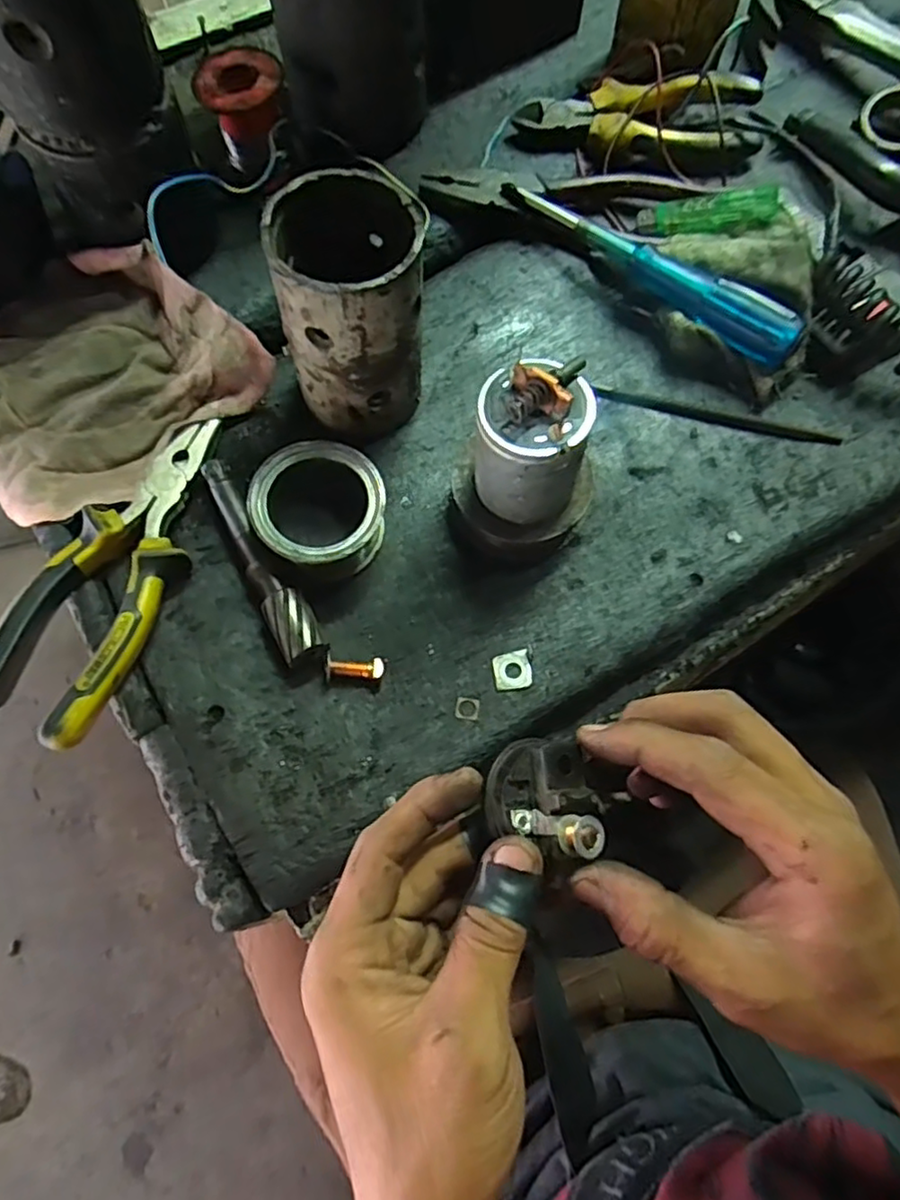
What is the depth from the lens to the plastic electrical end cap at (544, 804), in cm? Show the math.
Edge pixels: (553, 737), (553, 871)
Physical size across the line of sight ~ 5.0 cm
Size in the image = 871 - 737 = 134 px
Focal length ~ 650 px
Distance from the camera = focal length * physical size / size in the image = 650 * 5.0 / 134 = 24.3 cm
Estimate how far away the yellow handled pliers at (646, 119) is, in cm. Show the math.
Edge pixels: (512, 133), (757, 133)
Physical size across the line of sight ~ 15.5 cm
Size in the image = 757 - 512 = 245 px
Distance from the camera = focal length * physical size / size in the image = 650 * 15.5 / 245 = 41.1 cm
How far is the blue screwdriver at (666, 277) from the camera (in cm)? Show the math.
Edge pixels: (511, 185), (794, 355)
Physical size across the line of sight ~ 19.0 cm
Size in the image = sqrt((794 - 511)**2 + (355 - 185)**2) = 330 px
Distance from the camera = focal length * physical size / size in the image = 650 * 19.0 / 330 = 37.4 cm
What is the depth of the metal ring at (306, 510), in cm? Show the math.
Edge pixels: (315, 440), (315, 580)
Physical size across the line of sight ~ 7.1 cm
Size in the image = 580 - 440 = 140 px
Distance from the camera = focal length * physical size / size in the image = 650 * 7.1 / 140 = 33.0 cm
